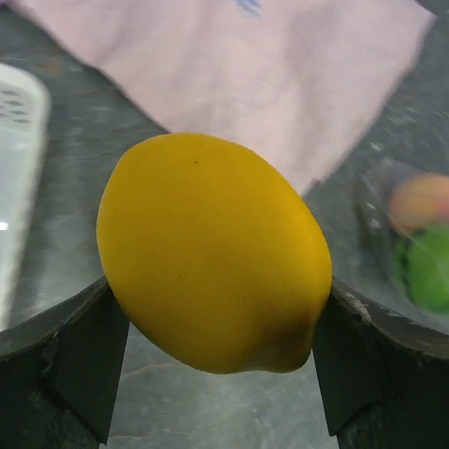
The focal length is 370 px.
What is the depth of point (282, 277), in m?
0.102
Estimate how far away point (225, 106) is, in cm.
32.6
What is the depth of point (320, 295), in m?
0.107
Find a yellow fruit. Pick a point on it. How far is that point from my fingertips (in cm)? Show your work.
Where the fingertips would meet: at (217, 271), depth ≈ 14.9 cm
Yellow fruit: at (213, 253), depth ≈ 10.1 cm
Ahead = object depth - fingertip depth = 10.1 - 14.9 = -4.8 cm
Right of the fingertips ≈ 0.0 cm
Down from the fingertips ≈ -1.1 cm
Distance = √(ahead² + right² + down²) = √((-4.8)² + 0.0² + (-1.1)²) = 4.9 cm
